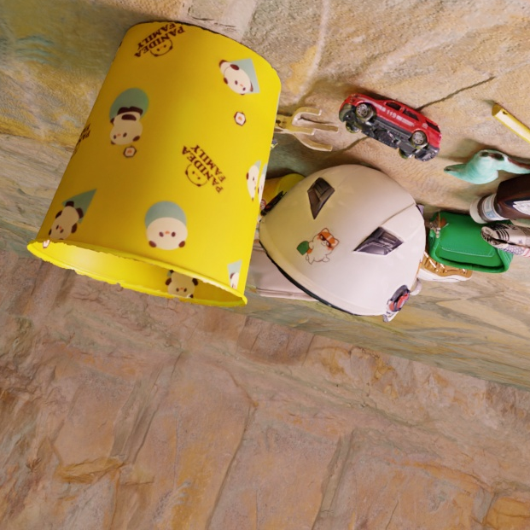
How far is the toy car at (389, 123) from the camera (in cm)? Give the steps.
Edges: (342, 102), (439, 149)
True span ≈ 12.0 cm
Span in the image = √((439 − 342)² + (149 − 102)²) = 108 px
Focal length ≈ 780 px
Distance from the camera = focal length × true span / span in the image = 780 × 12.0 / 108 = 86.7 cm
